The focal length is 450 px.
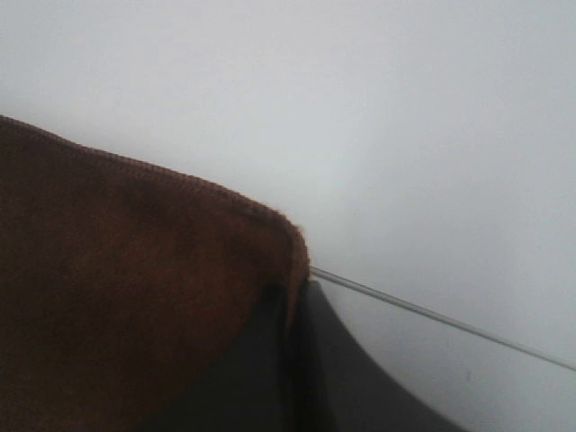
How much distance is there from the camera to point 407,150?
0.736 ft

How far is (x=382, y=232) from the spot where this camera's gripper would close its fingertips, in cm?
9.1

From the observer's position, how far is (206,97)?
0.234 meters

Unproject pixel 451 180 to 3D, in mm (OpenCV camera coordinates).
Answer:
(77, -9, 214)

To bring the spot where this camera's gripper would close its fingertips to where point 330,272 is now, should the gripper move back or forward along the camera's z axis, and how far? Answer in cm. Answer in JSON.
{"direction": "forward", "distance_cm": 6.9}

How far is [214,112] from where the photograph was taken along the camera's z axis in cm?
22.9

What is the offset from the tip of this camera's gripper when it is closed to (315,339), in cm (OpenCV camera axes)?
(0.5, -0.4, -3.3)

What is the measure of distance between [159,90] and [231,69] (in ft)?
0.132

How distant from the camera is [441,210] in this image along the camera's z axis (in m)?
0.206

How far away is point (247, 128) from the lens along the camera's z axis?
0.226 metres

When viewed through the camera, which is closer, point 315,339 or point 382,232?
point 315,339

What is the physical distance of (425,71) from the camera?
0.836 feet

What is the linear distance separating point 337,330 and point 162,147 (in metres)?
0.152

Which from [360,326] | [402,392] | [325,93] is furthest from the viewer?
[325,93]

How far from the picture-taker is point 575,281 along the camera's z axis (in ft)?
0.624

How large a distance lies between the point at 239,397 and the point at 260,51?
218 mm

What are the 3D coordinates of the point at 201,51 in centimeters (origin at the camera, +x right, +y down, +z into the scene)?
(-4.8, -8.2, 25.0)

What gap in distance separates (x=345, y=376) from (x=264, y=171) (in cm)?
14.6

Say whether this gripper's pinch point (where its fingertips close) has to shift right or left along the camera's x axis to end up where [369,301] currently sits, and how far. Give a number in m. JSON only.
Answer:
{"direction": "right", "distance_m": 0.033}

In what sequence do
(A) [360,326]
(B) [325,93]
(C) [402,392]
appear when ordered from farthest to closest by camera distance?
(B) [325,93]
(A) [360,326]
(C) [402,392]

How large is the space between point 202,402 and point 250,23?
0.782 ft

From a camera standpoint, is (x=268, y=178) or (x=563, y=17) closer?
(x=268, y=178)

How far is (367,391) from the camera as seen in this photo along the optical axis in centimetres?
7.1

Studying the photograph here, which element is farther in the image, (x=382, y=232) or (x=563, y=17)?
(x=563, y=17)

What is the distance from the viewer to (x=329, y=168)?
216 millimetres

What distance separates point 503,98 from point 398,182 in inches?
3.26

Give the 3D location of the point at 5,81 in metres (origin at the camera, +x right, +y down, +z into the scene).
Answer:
(-0.142, -0.060, 0.228)
